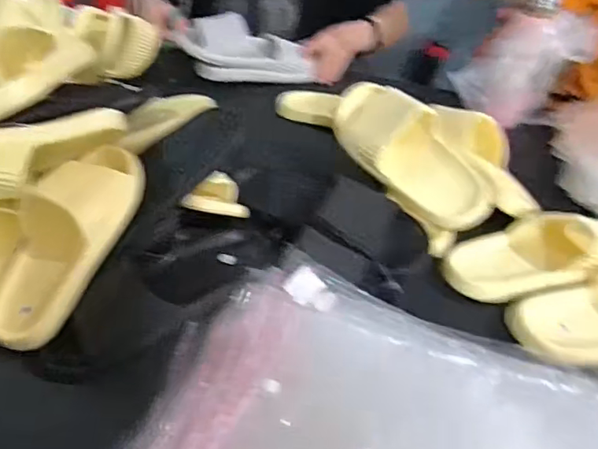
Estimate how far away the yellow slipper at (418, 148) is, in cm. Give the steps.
Edge pixels: (343, 91), (490, 215)
Actual span across the line of sight ≈ 25.6 cm
Span in pixels = sqrt((490 - 343)^2 + (215 - 91)^2) = 192 px
Focal length ≈ 540 px
Depth = focal length * actual span / span in pixels = 540 * 25.6 / 192 = 72.0 cm
